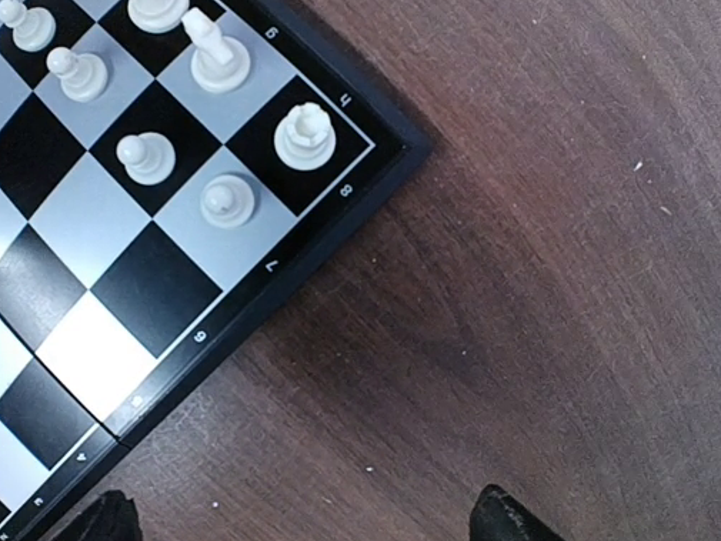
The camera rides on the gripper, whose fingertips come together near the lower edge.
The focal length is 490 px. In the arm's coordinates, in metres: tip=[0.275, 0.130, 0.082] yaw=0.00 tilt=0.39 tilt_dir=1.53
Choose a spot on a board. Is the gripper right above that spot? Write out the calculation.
Board: at (32, 304)
Going straight down, the gripper lands at: (297, 409)
Error right in the picture: about -0.088 m
Error up in the picture: about 0.040 m
Picture right, in the arm's axes = (cos(yaw), sin(yaw)) = (cos(0.00), sin(0.00)) = (1.000, 0.000)
Picture up, in the arm's axes = (-sin(yaw), cos(yaw)) = (0.000, 1.000)
Move = error right * picture right + error up * picture up = -0.088 * (1.000, 0.000) + 0.040 * (0.000, 1.000) = (-0.088, 0.040) m
Target = tip + move = (0.275, 0.130) + (-0.088, 0.040) = (0.187, 0.170) m
Distance to move = sqrt((-0.088)^2 + 0.040^2) = 0.097 m
Lined up (within 0.02 m)? 0.097 >= 0.02, so no
